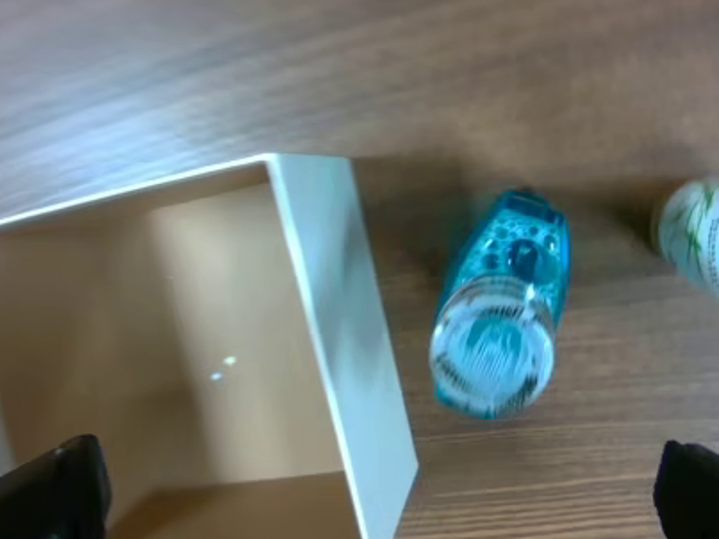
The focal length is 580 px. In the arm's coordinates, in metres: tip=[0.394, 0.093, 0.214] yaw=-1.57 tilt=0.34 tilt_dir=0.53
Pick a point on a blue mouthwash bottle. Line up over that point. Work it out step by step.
Blue mouthwash bottle: at (491, 345)
Going straight down, the gripper lands at: (473, 262)
Offset right in the image ≈ 0.015 m
Offset up in the image ≈ 0.016 m, ignoring height (the point only appears below the landing spot because of the viewpoint)
Image right, in the arm's axes = (cos(yaw), sin(yaw)) = (cos(-1.57), sin(-1.57)) = (0.001, -1.000)
Image up, in the arm's axes = (-sin(yaw), cos(yaw)) = (1.000, 0.001)
Move = offset right * image right + offset up * image up = 0.015 * (0.001, -1.000) + 0.016 * (1.000, 0.001) = (0.016, -0.015) m
New position = tip + move = (0.394, 0.093) + (0.016, -0.015) = (0.410, 0.078) m
Distance to move = sqrt(0.016^2 + (-0.015)^2) = 0.022 m
Lined up before the move (within 0.02 m)? 0.022 >= 0.02, so no
